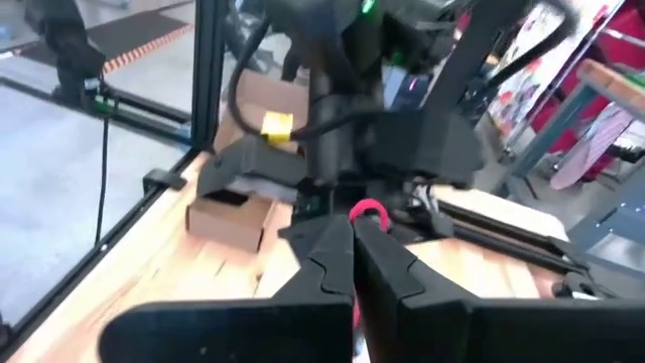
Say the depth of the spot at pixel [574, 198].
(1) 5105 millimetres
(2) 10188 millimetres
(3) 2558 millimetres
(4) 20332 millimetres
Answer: (3) 2558 millimetres
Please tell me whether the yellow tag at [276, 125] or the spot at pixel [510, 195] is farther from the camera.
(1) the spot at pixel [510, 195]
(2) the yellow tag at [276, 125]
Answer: (1) the spot at pixel [510, 195]
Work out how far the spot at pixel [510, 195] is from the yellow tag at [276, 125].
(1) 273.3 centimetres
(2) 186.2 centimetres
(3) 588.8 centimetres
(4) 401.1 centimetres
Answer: (2) 186.2 centimetres
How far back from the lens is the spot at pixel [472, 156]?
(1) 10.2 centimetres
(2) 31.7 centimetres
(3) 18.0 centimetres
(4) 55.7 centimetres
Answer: (3) 18.0 centimetres
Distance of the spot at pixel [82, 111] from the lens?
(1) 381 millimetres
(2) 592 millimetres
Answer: (2) 592 millimetres
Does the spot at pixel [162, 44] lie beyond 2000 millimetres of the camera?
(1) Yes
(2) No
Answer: (1) Yes
